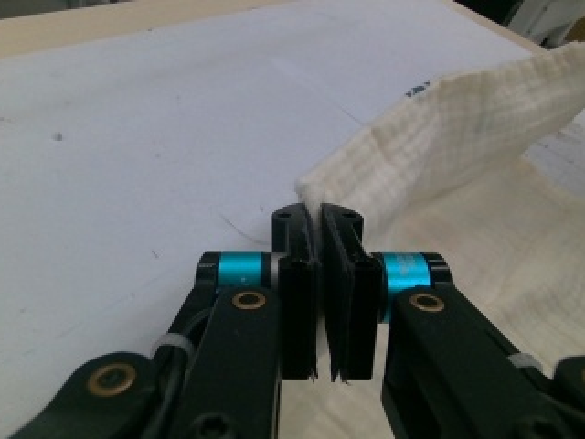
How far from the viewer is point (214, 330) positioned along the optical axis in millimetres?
63

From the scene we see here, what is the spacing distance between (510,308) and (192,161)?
20.0 centimetres

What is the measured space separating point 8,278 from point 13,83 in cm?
14.9

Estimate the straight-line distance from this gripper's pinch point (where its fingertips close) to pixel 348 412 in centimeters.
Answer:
9.1

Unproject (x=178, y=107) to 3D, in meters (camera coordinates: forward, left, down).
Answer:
(0.269, 0.079, -0.077)

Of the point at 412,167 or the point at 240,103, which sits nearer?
the point at 412,167

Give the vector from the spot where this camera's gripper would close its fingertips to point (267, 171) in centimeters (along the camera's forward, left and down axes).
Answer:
(13.4, 2.0, -3.8)

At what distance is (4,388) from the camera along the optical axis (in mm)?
140

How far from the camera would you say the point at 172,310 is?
6.89 inches

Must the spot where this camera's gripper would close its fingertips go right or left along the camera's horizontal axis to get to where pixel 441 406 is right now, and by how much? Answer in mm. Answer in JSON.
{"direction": "right", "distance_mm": 16}

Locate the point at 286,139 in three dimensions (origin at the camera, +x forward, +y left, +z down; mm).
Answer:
(273, 5, -55)

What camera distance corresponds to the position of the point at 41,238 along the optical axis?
18.2cm

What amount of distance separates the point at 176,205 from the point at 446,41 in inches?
15.51

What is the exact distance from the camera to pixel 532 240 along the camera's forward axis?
265 mm

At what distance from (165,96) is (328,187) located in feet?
0.569

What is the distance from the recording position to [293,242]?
0.297 ft

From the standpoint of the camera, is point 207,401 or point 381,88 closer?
point 207,401

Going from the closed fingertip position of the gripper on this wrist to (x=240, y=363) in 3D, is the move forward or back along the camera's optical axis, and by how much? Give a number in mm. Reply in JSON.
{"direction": "back", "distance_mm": 58}

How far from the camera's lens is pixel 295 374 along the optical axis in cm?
8.3

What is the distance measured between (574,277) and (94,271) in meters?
0.276

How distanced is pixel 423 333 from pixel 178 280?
0.143 m

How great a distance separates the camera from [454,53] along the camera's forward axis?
43.7 centimetres

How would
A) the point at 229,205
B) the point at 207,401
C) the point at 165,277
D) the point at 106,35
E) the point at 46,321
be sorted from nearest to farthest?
1. the point at 207,401
2. the point at 46,321
3. the point at 165,277
4. the point at 229,205
5. the point at 106,35

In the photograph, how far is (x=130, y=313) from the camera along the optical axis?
17.0cm

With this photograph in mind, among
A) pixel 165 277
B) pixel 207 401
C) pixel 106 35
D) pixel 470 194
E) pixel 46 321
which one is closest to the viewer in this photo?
pixel 207 401

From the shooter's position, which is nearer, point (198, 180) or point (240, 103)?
point (198, 180)

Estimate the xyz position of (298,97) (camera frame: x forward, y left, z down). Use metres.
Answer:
(0.311, -0.005, -0.095)
